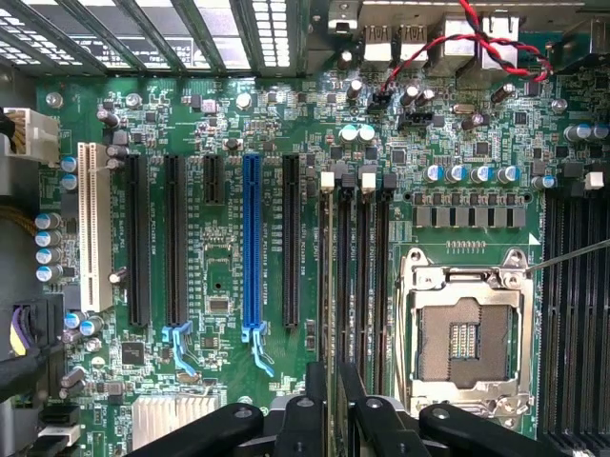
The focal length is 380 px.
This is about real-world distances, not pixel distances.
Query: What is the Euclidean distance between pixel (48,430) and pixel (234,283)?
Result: 12.9 centimeters
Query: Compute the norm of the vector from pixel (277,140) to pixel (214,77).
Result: 4.8 centimeters
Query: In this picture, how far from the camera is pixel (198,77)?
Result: 20.0 centimeters
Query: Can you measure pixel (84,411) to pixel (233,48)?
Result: 21.0 centimeters
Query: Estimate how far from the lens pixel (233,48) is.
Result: 17.9 centimeters
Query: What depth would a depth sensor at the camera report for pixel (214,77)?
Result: 20.0 centimeters
